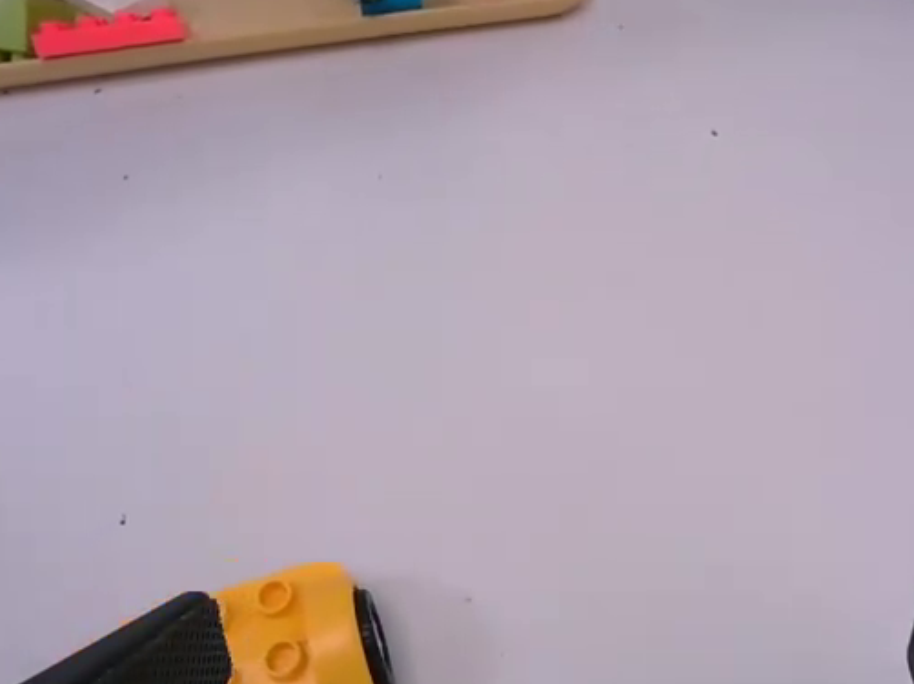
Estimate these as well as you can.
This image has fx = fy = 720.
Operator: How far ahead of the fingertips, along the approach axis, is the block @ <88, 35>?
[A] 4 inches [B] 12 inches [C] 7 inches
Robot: B
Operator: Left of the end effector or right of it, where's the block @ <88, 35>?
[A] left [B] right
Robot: A
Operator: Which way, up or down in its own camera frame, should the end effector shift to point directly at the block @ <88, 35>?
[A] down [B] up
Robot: B
